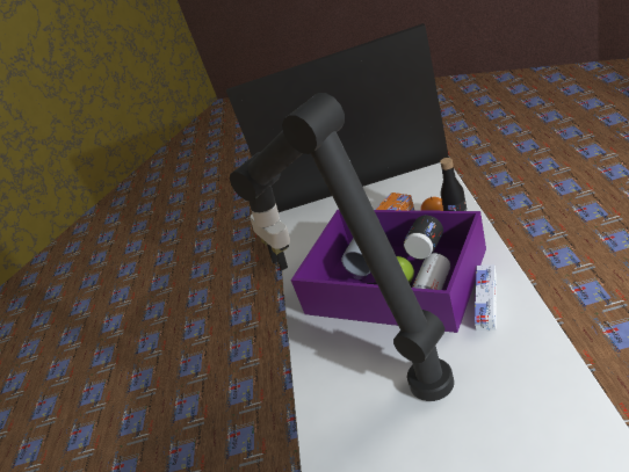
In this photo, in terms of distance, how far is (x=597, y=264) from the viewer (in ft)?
8.095

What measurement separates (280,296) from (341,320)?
148.0 cm

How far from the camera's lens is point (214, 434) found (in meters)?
2.319

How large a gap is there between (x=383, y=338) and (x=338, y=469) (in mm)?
342

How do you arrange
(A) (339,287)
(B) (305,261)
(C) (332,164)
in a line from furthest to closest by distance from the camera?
1. (B) (305,261)
2. (A) (339,287)
3. (C) (332,164)

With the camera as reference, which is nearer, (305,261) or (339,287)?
(339,287)

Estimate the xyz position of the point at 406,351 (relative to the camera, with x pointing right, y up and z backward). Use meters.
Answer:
(0.178, -0.225, -1.128)

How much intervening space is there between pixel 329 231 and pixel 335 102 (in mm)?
679

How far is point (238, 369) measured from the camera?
257.7 centimetres

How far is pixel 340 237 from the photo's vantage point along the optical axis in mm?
1650

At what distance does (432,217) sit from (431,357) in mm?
447

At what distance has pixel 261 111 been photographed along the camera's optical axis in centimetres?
179.9

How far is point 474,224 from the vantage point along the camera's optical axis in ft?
4.636

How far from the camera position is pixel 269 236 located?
121.0 centimetres

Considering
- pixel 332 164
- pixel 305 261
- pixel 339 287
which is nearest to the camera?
pixel 332 164

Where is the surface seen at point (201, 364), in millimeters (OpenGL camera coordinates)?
(-521, -594, -2670)

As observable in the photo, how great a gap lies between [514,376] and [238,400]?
4.922 ft

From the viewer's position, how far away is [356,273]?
1.497 metres

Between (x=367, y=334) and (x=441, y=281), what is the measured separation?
21.9 centimetres

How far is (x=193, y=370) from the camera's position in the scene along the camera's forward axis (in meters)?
2.654

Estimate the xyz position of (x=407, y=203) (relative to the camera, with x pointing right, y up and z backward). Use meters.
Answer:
(0.267, 0.093, -1.671)

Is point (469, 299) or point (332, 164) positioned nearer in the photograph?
point (332, 164)
